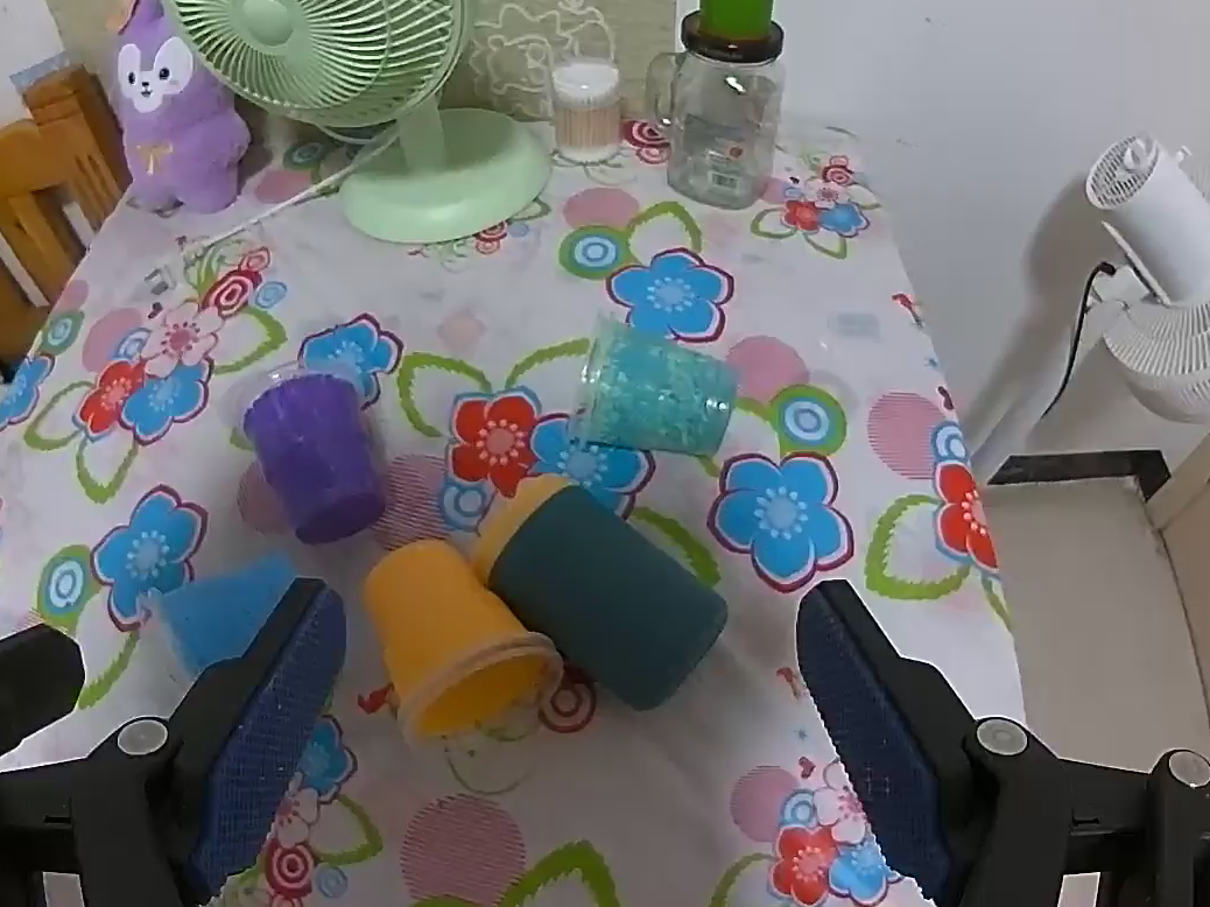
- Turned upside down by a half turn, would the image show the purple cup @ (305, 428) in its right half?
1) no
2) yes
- 2) yes
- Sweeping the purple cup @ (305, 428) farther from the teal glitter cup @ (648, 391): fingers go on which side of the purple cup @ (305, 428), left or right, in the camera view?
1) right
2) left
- 1) right
